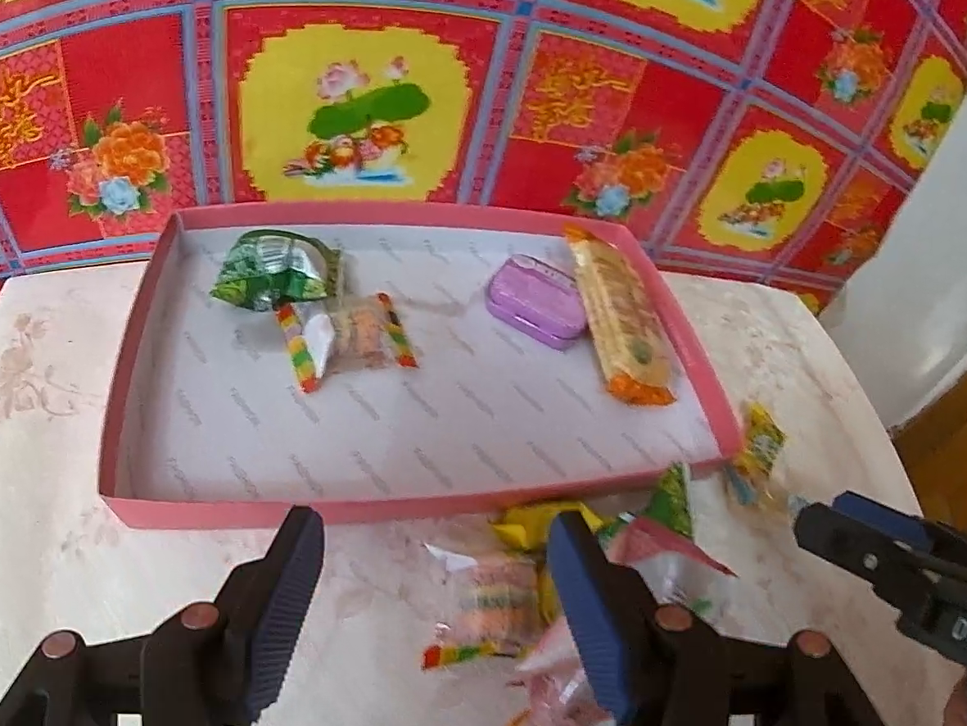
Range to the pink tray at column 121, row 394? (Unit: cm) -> 17.8
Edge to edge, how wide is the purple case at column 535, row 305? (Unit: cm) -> 5.8
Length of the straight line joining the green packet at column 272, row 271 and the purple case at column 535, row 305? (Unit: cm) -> 13.5
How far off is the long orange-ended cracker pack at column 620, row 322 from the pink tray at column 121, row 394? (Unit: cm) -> 23.4
